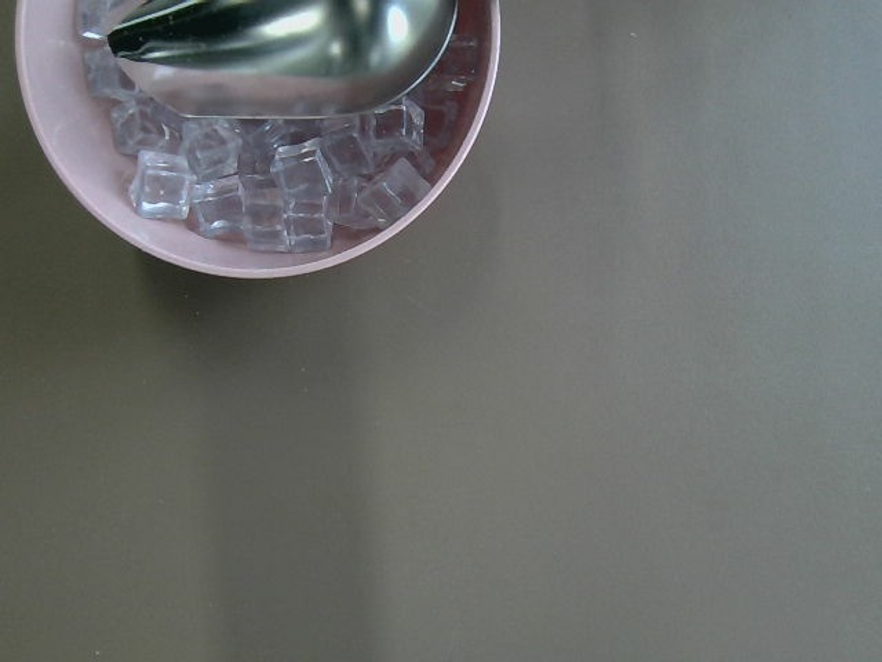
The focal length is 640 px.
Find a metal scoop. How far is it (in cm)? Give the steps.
Position in the image: (225, 58)
Endpoints: (119, 58), (437, 58)
Apparent size = 437 - 119 = 318 px
True size ≈ 13.7 cm
Distance = focal length · true size / apparent size = 640 · 13.7 / 318 = 27.6 cm
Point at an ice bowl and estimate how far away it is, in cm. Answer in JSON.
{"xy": [72, 123], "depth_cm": 28.0}
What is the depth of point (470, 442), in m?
0.357
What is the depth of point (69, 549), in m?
0.362
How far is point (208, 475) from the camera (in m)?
0.360
